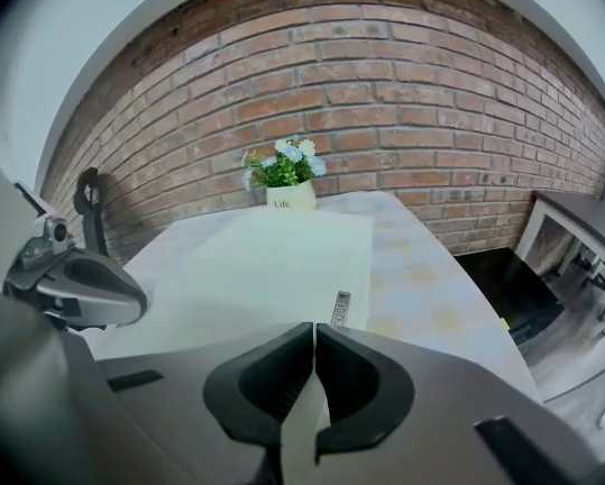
> Which is closest to the camera between the point at (416, 299) and the point at (213, 171)?
the point at (416, 299)
> Estimate depth: the point at (286, 127).
0.393 meters
> depth from camera for the point at (195, 103)
0.364 meters
> Let me check the distance from the point at (340, 207) to the point at (195, 103).
0.509 meters
> How far into the scene is the point at (245, 158), counting from the camera?
0.368 meters
